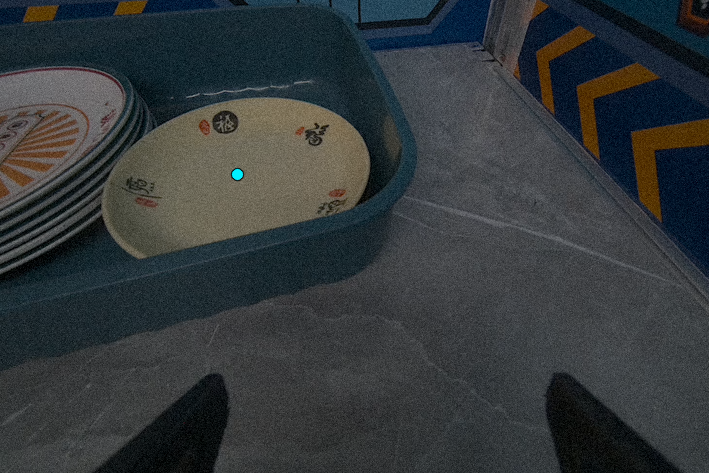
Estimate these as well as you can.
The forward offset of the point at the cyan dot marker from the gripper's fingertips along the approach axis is 150 millimetres.
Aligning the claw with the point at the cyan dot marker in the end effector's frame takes 99 millimetres left and 3 millimetres up.
